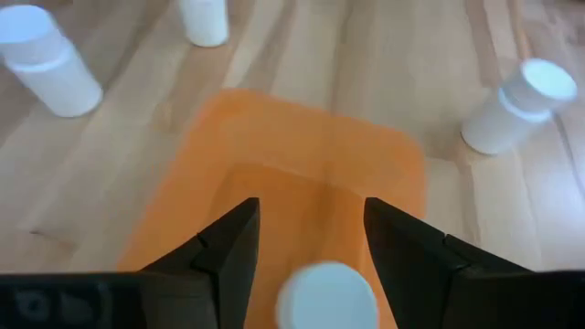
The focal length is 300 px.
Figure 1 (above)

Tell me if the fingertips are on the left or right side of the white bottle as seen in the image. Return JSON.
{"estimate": "right"}
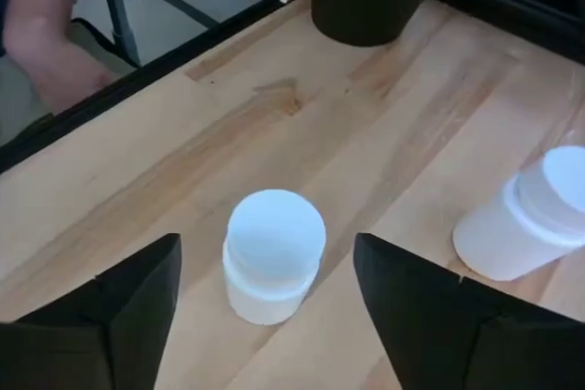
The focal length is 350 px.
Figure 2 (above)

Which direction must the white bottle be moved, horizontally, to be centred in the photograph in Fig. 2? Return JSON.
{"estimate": "left"}
